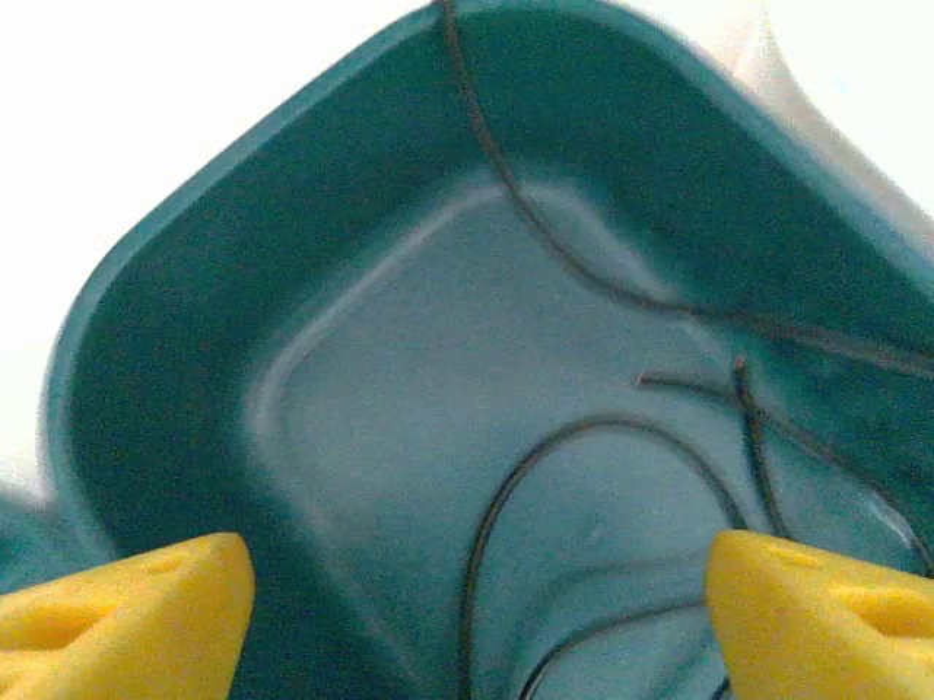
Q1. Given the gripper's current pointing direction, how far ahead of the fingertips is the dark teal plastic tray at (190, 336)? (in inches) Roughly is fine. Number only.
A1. 2

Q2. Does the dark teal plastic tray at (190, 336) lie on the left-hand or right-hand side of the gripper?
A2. left

